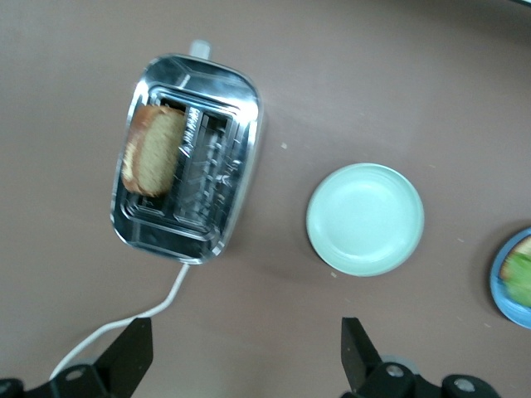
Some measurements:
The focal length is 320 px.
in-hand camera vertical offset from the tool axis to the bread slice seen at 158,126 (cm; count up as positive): 13.0
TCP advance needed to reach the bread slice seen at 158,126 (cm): 20.9
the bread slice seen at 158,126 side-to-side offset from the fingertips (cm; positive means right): -11.4
